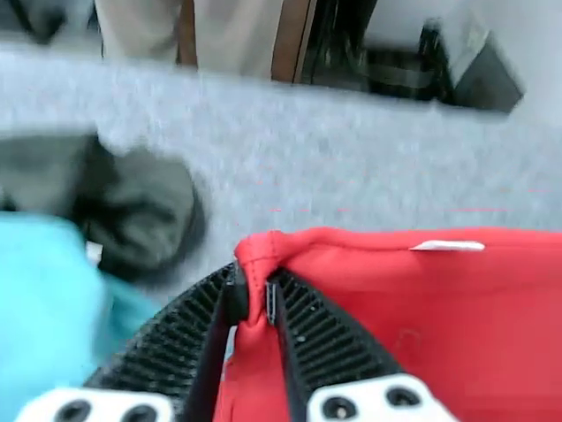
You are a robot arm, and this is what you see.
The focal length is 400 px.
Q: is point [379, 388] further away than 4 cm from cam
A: yes
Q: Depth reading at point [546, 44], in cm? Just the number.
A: 77.5
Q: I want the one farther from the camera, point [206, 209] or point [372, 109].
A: point [372, 109]
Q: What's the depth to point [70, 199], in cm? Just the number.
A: 23.5
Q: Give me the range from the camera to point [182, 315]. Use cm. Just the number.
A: 10.6
